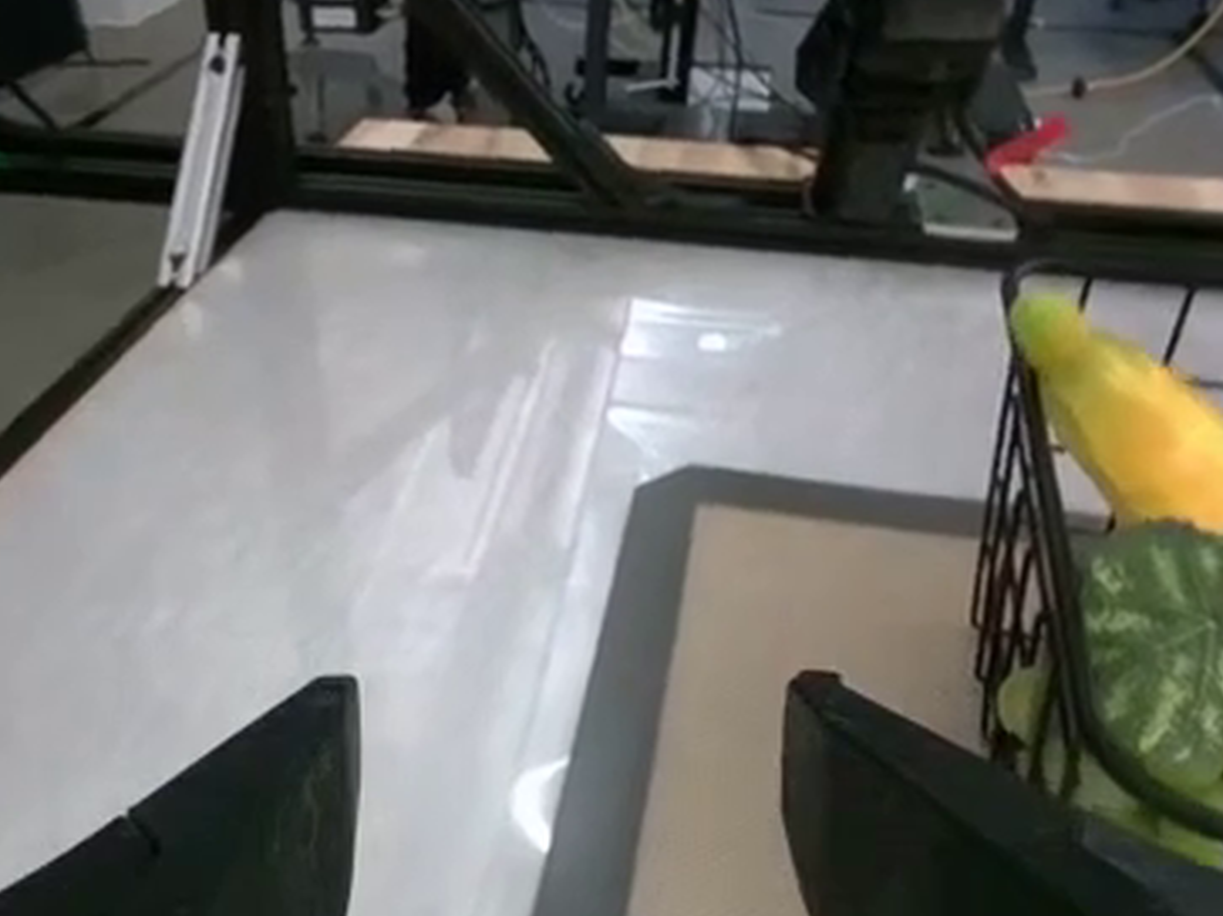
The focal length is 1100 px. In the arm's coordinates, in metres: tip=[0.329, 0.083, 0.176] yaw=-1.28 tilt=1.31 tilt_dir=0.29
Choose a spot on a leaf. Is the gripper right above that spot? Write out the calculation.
Leaf: at (1197, 655)
Spot straight below the gripper: below the image
Error right in the image ≈ 0.130 m
Error up in the image ≈ 0.086 m
Image right, in the arm's axes = (cos(yaw), sin(yaw)) = (cos(-1.28), sin(-1.28)) = (0.287, -0.958)
Image up, in the arm's axes = (-sin(yaw), cos(yaw)) = (0.958, 0.287)
Move = error right · image right + error up · image up = 0.130 · (0.287, -0.958) + 0.086 · (0.958, 0.287) = (0.120, -0.100) m
New position = tip + move = (0.329, 0.083) + (0.120, -0.100) = (0.449, -0.017) m
Length of the move = √(0.120² + (-0.100)²) = 0.156 m
Lined up (within 0.02 m)? 0.156 ≥ 0.02, so no
